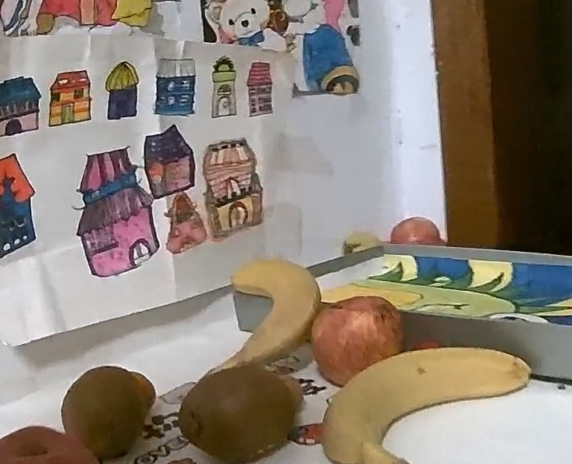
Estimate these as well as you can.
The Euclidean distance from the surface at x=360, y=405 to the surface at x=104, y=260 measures 30.1 centimetres.
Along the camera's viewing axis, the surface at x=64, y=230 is 48.9 centimetres out.
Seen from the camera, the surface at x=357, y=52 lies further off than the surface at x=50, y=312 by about 29.6 centimetres.
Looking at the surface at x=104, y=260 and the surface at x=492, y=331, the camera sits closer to the surface at x=492, y=331.
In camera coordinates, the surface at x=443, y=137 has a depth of 78.3 centimetres.
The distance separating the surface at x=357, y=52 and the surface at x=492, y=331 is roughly 50.8 centimetres.
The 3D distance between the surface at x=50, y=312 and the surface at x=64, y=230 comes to 7.1 centimetres.
